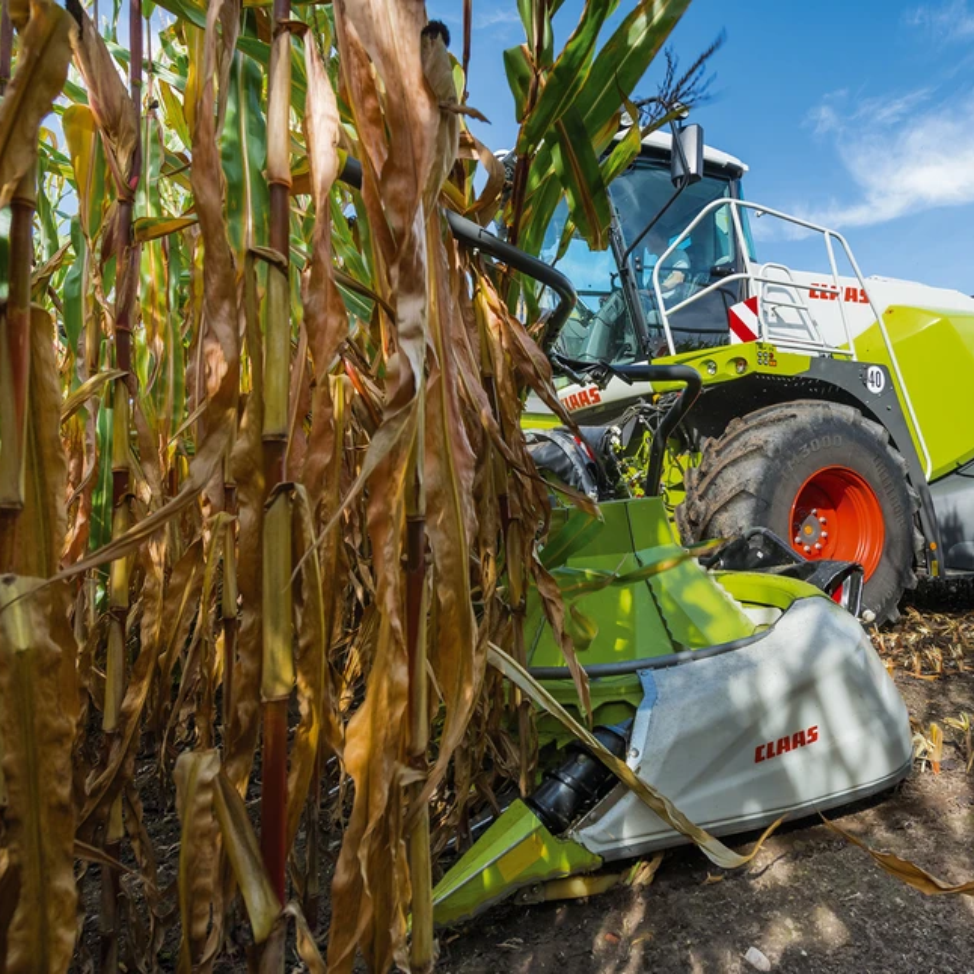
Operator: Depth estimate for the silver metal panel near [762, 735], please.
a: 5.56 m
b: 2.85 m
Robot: b
